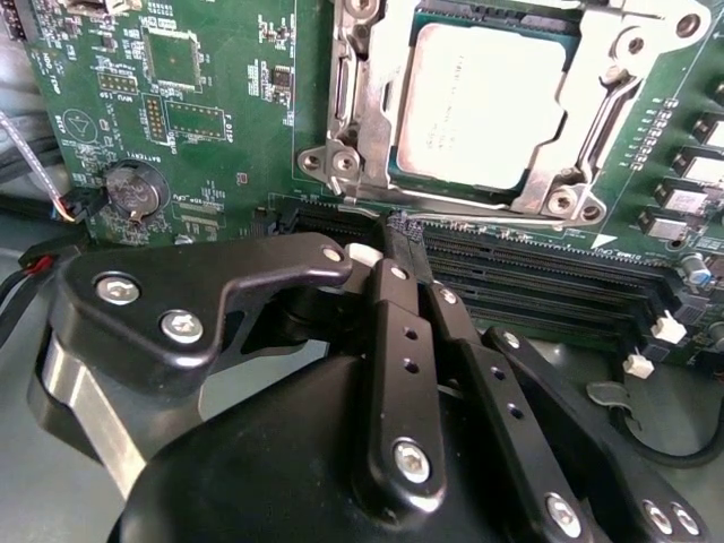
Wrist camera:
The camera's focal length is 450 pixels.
- the thin silver cpu cover at (375, 102) z-depth (mm): 128
- distance camera to the flat dull grey cpu at (482, 102) (mm): 123
- depth at pixel (182, 225) (mm): 179
- measured depth of pixel (187, 269) (mm): 84
- lens-to-pixel (162, 394) distance (mm): 69
